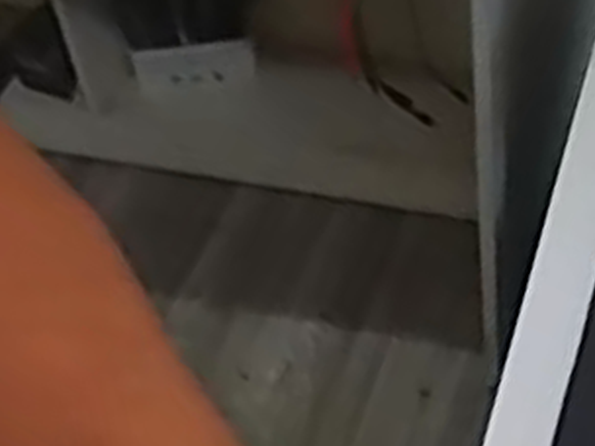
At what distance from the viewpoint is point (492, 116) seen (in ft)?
4.18

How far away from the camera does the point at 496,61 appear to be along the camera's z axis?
1228 mm

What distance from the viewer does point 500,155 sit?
51.41 inches

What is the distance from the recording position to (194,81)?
1815 mm

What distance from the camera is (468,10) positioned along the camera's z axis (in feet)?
3.84

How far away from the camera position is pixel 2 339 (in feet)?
0.94

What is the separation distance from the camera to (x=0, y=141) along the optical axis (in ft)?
1.10

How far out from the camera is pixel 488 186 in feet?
4.36

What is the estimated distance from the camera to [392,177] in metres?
1.72
